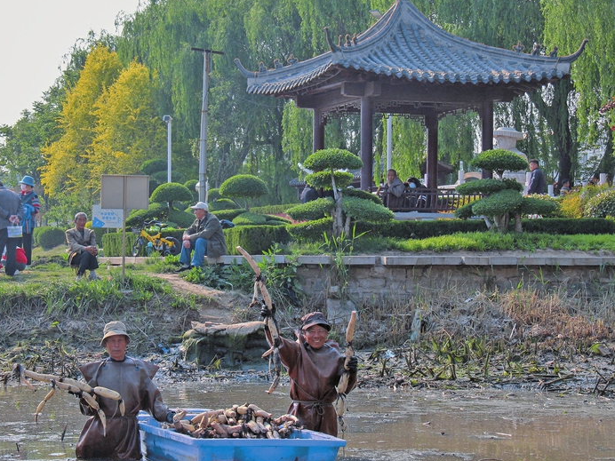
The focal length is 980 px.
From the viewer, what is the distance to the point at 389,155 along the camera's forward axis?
26.3 meters

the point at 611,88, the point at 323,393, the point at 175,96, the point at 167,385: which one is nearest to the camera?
the point at 323,393

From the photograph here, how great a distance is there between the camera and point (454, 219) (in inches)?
693

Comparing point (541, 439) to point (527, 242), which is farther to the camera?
point (527, 242)

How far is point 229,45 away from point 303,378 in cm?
2814

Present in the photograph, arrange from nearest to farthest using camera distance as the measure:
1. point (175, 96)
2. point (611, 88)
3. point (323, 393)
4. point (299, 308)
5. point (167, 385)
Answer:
point (323, 393) < point (167, 385) < point (299, 308) < point (611, 88) < point (175, 96)

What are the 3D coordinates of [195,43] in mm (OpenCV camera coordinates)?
(-4114, -6832, 35828)

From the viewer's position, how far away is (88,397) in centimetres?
728

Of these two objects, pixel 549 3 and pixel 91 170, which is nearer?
pixel 549 3

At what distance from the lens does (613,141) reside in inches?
951

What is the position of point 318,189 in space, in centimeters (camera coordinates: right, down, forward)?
(20, -73, 1748)

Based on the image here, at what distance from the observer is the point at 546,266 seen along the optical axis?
15.5 m

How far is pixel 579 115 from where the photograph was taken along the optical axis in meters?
24.2

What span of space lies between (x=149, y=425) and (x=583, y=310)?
8.37 m

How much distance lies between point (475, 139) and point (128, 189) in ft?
52.3

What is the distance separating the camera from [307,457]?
6850 mm

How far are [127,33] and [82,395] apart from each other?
3454 centimetres

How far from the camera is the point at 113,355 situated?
759 cm

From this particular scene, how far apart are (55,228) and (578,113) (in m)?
22.8

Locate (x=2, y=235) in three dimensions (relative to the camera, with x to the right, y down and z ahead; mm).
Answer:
(-4917, 86, 15693)

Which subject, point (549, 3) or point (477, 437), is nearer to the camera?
point (477, 437)

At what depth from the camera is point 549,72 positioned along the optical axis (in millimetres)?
18649

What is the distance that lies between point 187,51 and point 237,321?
879 inches
